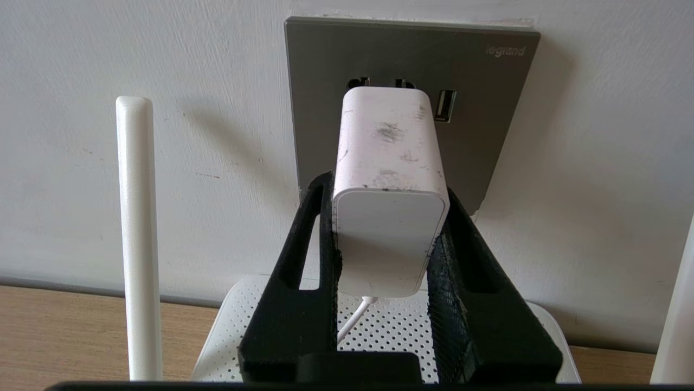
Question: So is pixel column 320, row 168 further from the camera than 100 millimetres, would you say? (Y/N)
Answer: Y

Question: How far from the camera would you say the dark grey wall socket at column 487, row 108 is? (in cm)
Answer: 12.5 centimetres

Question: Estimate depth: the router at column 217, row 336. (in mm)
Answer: 191 millimetres

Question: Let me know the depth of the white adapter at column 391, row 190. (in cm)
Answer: 8.7 centimetres

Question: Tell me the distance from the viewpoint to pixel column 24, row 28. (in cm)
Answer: 13.5 centimetres

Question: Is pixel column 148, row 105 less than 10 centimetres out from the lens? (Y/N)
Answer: N

